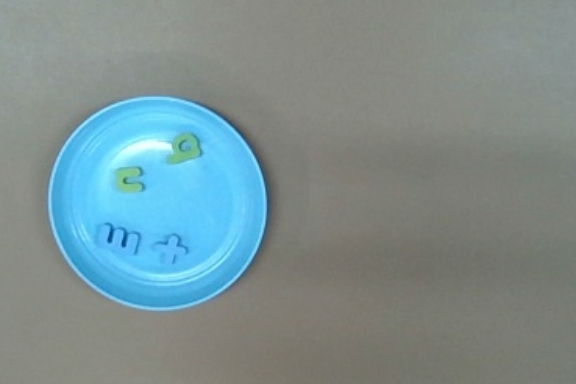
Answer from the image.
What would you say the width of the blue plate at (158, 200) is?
approximately 19.8 centimetres
